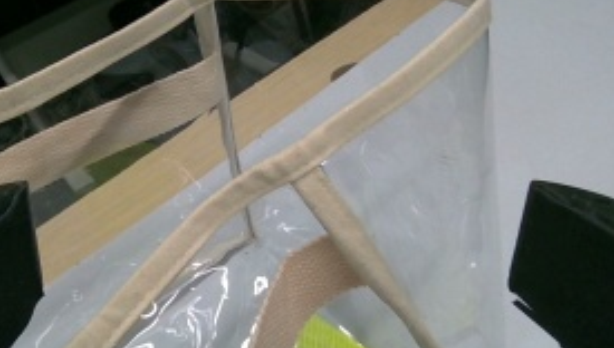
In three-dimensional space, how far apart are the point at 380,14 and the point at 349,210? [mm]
Roughly 524 millimetres in a straight line.

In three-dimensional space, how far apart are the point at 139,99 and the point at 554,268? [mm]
Roughly 196 millimetres in a straight line.

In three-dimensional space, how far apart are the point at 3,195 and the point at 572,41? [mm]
Roughly 537 millimetres in a straight line.

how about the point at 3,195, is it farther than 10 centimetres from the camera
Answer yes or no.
no

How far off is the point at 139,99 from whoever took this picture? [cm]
Somewhere near 23.0 centimetres.

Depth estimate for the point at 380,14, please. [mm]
Its depth is about 632 millimetres.

